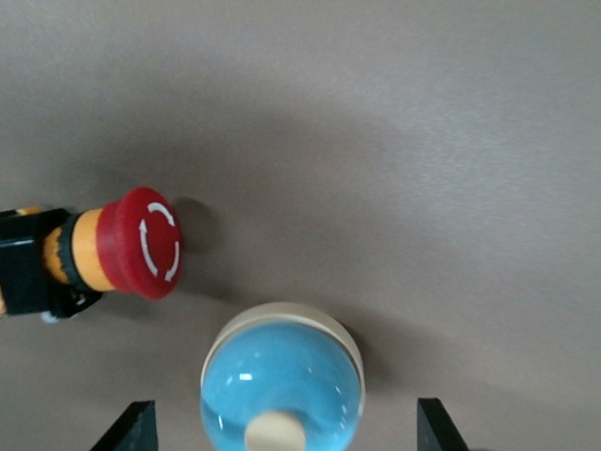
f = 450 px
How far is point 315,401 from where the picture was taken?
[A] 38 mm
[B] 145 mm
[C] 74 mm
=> [B] 145 mm
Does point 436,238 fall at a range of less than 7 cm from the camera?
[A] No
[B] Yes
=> [A] No
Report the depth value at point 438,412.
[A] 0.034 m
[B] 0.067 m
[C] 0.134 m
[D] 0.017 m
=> [C] 0.134 m
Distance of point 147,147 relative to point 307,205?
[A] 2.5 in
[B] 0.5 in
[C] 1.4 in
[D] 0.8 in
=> [A] 2.5 in
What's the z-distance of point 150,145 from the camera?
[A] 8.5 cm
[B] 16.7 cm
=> [B] 16.7 cm
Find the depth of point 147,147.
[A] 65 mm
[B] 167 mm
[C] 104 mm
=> [B] 167 mm
